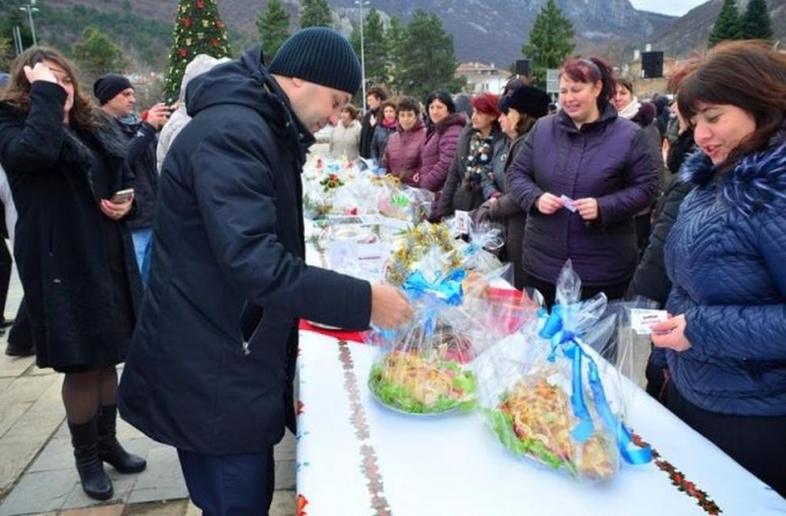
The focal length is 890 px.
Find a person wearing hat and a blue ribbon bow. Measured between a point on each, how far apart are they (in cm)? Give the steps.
Person wearing hat: at (136, 156), depth ≈ 420.0 cm
Blue ribbon bow: at (594, 387), depth ≈ 205.3 cm
Offset across the image ≈ 185.5 cm
Depth offset = 420.0 − 205.3 = 214.7 cm
Total distance = √(offset across the image² + depth offset²) = √(185.5² + 214.7²) = 283.7 cm
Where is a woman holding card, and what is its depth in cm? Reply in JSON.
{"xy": [583, 186], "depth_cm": 332.7}
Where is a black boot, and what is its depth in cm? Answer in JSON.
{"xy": [89, 460], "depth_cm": 317.9}
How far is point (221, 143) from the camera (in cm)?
201.4
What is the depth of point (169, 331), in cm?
216.5
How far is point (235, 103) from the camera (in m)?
2.095
